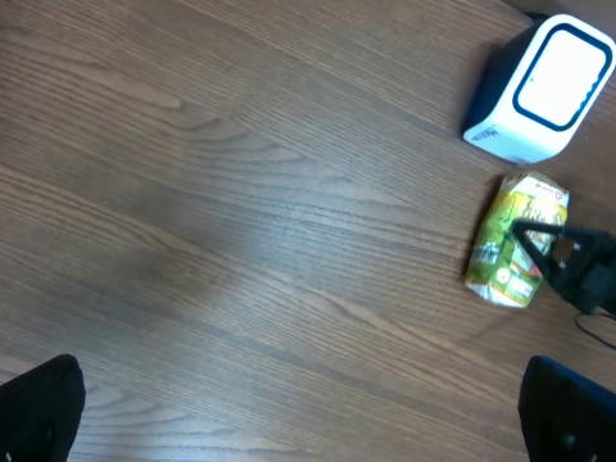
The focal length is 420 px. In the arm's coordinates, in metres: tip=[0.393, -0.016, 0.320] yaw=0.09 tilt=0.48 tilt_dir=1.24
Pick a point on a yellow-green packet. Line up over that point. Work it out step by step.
Yellow-green packet: at (502, 277)
Where the gripper would land: (224, 260)
Offset right in the picture ≈ 0.281 m
Offset up in the picture ≈ -0.017 m
Picture right, in the arm's axes = (cos(yaw), sin(yaw)) = (cos(0.09), sin(0.09)) = (0.996, 0.090)
Picture up, in the arm's axes = (-sin(yaw), cos(yaw)) = (-0.090, 0.996)
Move = offset right × picture right + offset up × picture up = 0.281 × (0.996, 0.090) + (-0.017) × (-0.090, 0.996) = (0.281, 0.008) m
Goal = tip + move = (0.393, -0.016) + (0.281, 0.008) = (0.674, -0.008) m
Length of the move = √(0.281² + 0.008²) = 0.281 m
Lined up before moving (within 0.02 m)? 0.281 ≥ 0.02, so no
